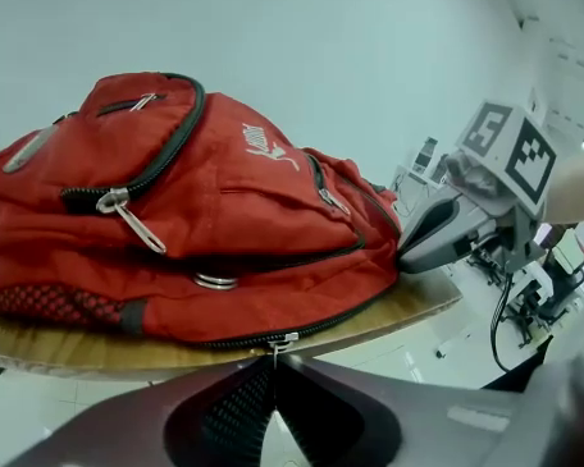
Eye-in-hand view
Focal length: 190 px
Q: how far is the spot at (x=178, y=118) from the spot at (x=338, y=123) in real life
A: It's about 1.060 metres.
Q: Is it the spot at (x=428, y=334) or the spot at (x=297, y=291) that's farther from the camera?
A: The more distant is the spot at (x=428, y=334).
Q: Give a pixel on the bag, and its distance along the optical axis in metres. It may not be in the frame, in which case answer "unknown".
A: (x=186, y=221), 0.105 metres
